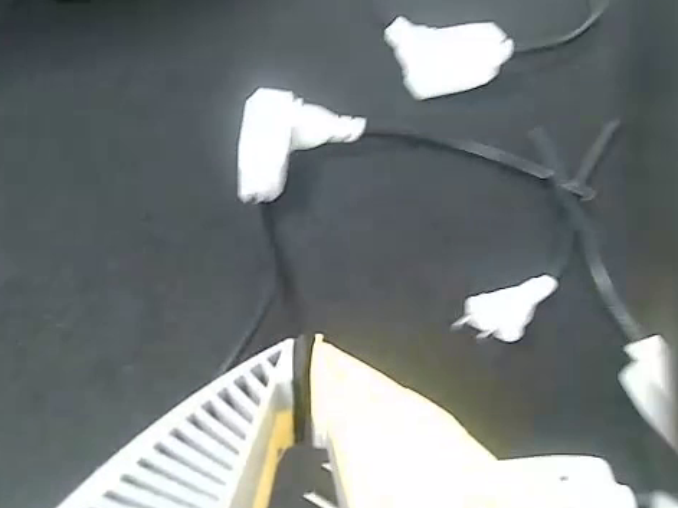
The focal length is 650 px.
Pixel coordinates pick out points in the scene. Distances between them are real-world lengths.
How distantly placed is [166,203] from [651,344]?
0.231 meters

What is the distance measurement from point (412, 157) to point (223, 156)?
3.89 inches

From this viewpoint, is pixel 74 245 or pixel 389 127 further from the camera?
pixel 389 127

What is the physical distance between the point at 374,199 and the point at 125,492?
0.253 metres

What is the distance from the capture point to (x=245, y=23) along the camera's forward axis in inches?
16.03

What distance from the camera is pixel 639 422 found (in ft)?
0.871

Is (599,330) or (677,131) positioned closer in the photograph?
(599,330)

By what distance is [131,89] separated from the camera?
368mm

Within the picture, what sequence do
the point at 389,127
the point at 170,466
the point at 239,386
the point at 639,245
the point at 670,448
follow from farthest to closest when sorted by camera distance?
the point at 389,127 > the point at 639,245 > the point at 670,448 > the point at 239,386 > the point at 170,466

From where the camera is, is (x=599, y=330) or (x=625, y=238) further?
(x=625, y=238)

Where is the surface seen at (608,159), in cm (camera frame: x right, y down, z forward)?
(14.4, -5.1, 35.1)

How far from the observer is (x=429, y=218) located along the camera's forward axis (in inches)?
12.65

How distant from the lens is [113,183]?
32.6cm

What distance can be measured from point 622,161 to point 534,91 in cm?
6.6

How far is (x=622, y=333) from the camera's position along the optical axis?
0.290 metres

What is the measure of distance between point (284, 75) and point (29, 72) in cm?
14.5

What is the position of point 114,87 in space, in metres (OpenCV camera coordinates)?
(-0.127, -0.094, 0.368)

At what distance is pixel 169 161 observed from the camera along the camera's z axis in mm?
336

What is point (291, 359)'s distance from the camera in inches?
4.64

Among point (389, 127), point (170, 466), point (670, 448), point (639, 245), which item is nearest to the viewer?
point (170, 466)

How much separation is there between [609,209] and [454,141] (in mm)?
86

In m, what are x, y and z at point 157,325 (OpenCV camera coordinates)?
(-0.077, 0.031, 0.280)

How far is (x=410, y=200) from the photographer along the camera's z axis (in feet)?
1.075
